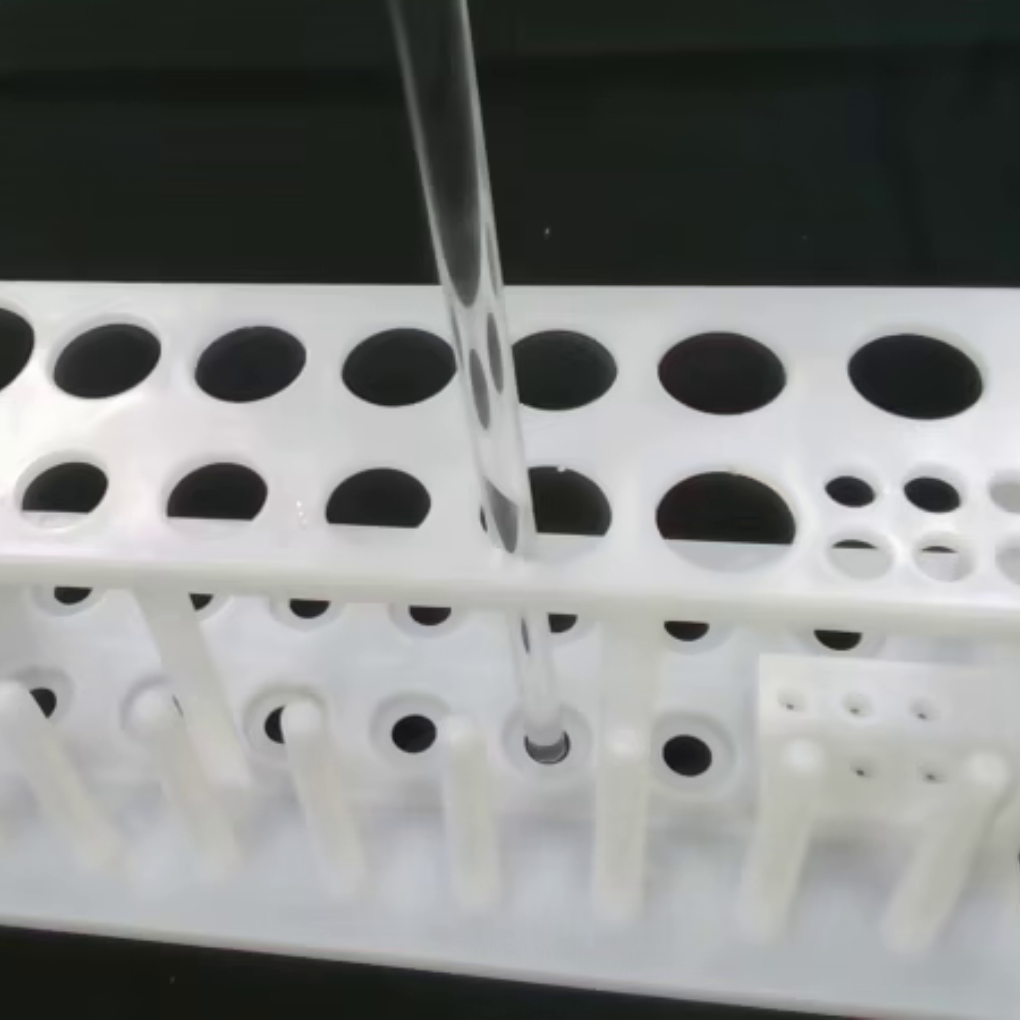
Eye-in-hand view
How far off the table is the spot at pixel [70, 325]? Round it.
It's 9 centimetres up.
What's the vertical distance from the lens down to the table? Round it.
It's 28 centimetres up.
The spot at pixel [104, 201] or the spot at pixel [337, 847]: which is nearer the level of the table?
The spot at pixel [104, 201] is lower.
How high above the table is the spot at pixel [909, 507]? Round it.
Its height is 9 centimetres.
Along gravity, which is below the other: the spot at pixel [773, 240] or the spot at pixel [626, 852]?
The spot at pixel [773, 240] is lower.
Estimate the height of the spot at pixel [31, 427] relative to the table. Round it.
It's 9 centimetres up.
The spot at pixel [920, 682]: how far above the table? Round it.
Its height is 2 centimetres.
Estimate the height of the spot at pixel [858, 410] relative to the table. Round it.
Its height is 9 centimetres.
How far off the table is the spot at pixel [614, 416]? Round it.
It's 9 centimetres up.
